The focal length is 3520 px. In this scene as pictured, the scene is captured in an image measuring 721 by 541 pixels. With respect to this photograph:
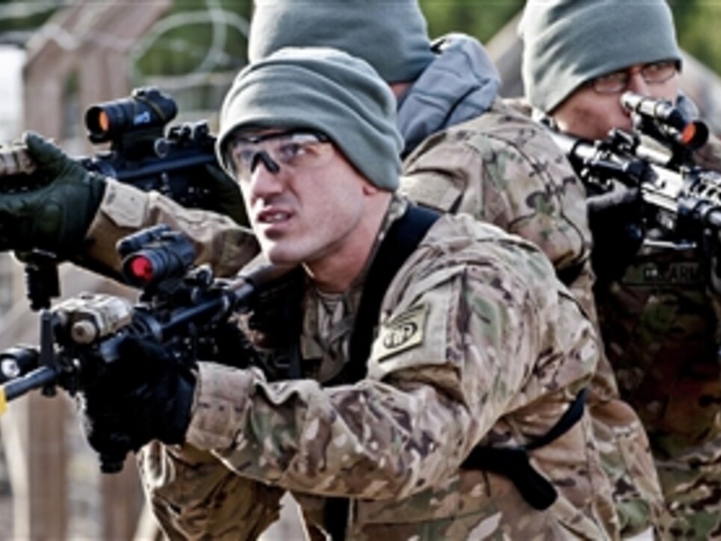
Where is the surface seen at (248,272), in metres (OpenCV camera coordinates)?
(-0.24, 0.00, 7.47)

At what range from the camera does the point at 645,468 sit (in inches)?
351

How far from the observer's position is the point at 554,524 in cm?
754

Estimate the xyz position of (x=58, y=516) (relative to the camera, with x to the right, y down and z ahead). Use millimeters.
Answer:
(-1248, 1017, 14573)

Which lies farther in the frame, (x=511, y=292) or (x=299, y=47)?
(x=299, y=47)

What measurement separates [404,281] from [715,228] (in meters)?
2.25

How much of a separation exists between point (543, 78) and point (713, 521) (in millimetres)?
1457

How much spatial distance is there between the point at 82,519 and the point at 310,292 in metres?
11.9

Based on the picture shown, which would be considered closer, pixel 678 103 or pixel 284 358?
pixel 284 358

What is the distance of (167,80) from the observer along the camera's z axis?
59.6 feet

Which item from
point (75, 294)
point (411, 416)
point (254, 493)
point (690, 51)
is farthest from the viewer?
point (690, 51)

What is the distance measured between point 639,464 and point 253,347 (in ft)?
5.78

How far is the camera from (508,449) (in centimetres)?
744

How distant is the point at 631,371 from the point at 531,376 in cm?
285

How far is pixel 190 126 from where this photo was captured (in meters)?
9.00

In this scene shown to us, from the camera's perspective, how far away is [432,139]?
8484mm

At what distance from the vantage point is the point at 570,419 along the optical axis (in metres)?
7.64

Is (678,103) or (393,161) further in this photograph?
(678,103)

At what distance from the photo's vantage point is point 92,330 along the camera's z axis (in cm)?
625

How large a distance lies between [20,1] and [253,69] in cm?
4540

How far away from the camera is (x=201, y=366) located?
6523mm

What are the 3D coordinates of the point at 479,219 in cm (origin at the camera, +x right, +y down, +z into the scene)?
(28, -12, 826)

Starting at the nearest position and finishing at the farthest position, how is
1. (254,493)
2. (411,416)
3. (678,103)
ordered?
1. (411,416)
2. (254,493)
3. (678,103)
